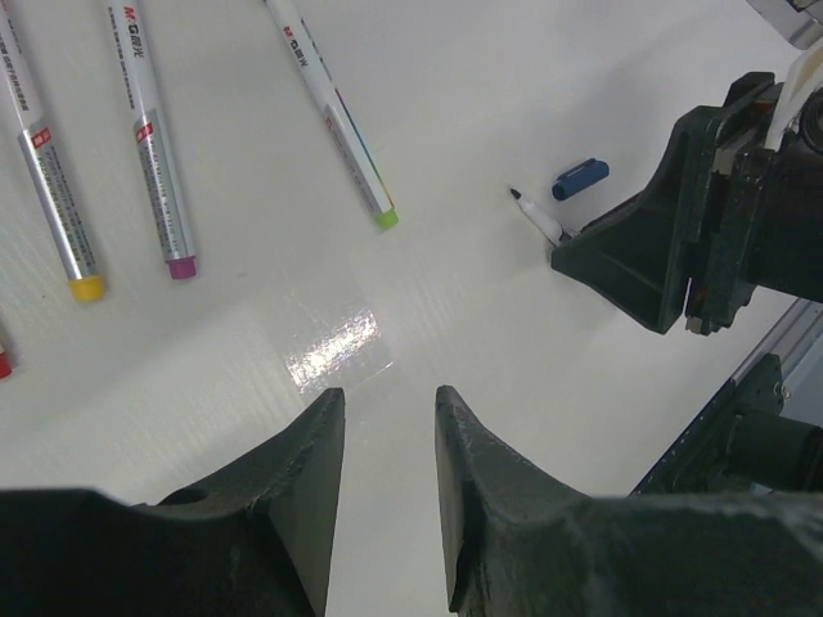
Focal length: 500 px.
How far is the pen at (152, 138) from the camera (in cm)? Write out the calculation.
Actual size ≈ 1.0 cm
Endpoints: (136, 142), (167, 135)
Size in the image = sqrt((167 - 136)^2 + (142 - 135)^2) = 32 px
Depth = focal length * actual size / size in the image = 500 * 1.0 / 32 = 15.6 cm
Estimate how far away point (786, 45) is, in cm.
43.6
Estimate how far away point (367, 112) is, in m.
0.221
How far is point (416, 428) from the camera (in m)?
0.260
